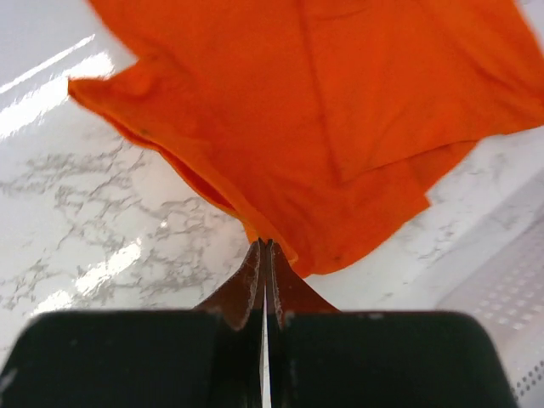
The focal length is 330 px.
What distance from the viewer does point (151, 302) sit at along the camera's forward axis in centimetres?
26.1

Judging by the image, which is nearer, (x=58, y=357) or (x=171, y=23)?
(x=58, y=357)

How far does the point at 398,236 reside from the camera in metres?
0.311

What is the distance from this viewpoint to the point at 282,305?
0.080 metres

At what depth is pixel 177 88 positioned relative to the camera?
24.2 cm

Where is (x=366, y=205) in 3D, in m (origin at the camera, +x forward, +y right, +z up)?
(0.290, 0.084, 0.000)

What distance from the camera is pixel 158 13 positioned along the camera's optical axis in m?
0.232

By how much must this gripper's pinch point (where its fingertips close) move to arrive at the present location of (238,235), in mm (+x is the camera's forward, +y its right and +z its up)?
(123, -24, -5)

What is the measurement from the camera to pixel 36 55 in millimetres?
221

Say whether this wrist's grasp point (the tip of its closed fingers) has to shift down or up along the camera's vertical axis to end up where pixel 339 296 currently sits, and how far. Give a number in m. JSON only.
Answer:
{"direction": "down", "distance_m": 0.063}

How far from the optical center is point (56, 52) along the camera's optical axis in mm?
223

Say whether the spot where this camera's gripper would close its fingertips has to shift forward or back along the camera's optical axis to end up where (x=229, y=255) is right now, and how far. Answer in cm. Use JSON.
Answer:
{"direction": "forward", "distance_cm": 12.3}

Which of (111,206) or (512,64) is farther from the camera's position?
(512,64)

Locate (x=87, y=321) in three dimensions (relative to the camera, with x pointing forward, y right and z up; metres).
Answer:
(0.034, -0.019, -0.012)

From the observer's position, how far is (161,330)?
33 mm

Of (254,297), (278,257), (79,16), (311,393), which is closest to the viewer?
(311,393)

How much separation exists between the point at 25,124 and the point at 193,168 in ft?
0.390

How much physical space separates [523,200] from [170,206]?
0.354 meters

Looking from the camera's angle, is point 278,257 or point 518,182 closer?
point 278,257

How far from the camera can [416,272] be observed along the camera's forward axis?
1.058 feet

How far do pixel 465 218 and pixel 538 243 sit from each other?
4.14 inches

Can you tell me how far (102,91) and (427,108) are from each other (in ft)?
0.869

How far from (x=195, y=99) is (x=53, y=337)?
0.774ft

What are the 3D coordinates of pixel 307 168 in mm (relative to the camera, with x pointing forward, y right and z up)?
(276, 31, 30)

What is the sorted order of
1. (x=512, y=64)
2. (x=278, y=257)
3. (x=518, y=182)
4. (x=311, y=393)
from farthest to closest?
(x=518, y=182) → (x=512, y=64) → (x=278, y=257) → (x=311, y=393)

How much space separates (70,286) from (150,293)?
0.186 ft

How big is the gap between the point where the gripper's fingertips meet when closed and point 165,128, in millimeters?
137
